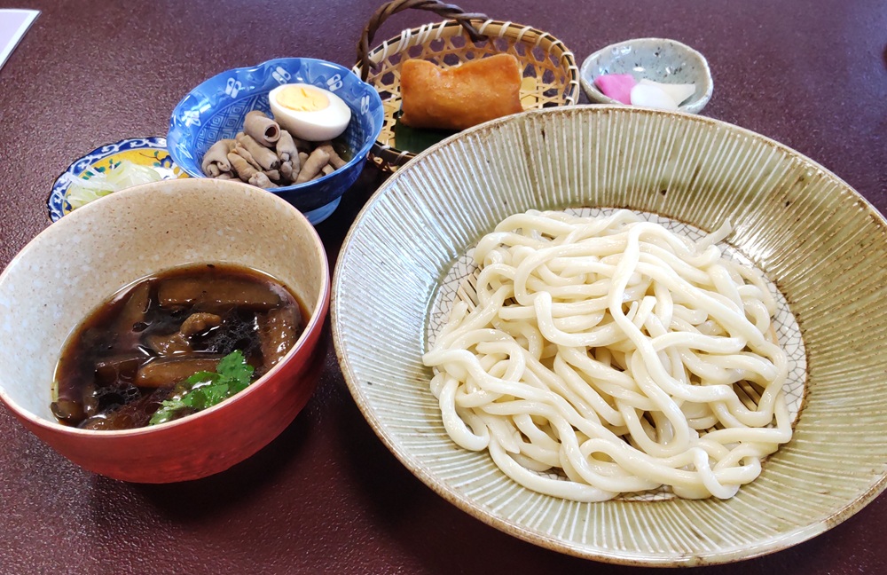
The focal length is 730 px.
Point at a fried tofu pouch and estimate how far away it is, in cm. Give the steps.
Pixel: (459, 92)
Edge pixels: (402, 99), (520, 84)
Size in pixels = √((520 − 402)² + (99 − 84)²) = 119 px
Actual size ≈ 7.4 cm
Depth = focal length × actual size / size in pixels = 730 × 7.4 / 119 = 45.4 cm
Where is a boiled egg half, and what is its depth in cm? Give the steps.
Pixel: (309, 112)
Edge pixels: (268, 98), (347, 124)
Size in pixels = √((347 − 268)² + (124 − 98)²) = 83 px
Actual size ≈ 4.8 cm
Depth = focal length × actual size / size in pixels = 730 × 4.8 / 83 = 42.2 cm
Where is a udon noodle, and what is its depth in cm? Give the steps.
Pixel: (613, 359)
Edge pixels: (445, 325), (783, 397)
Size in pixels = √((783 − 445)² + (397 − 325)²) = 346 px
Actual size ≈ 15.9 cm
Depth = focal length × actual size / size in pixels = 730 × 15.9 / 346 = 33.5 cm
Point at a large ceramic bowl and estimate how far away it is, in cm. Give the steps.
Pixel: (250, 95)
Edge pixels: (172, 113), (378, 134)
Size in pixels = √((378 − 172)² + (134 − 113)²) = 207 px
Actual size ≈ 12.0 cm
Depth = focal length × actual size / size in pixels = 730 × 12.0 / 207 = 42.3 cm
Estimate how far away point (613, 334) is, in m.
0.340
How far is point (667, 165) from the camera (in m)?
0.403
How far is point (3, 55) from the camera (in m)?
0.559
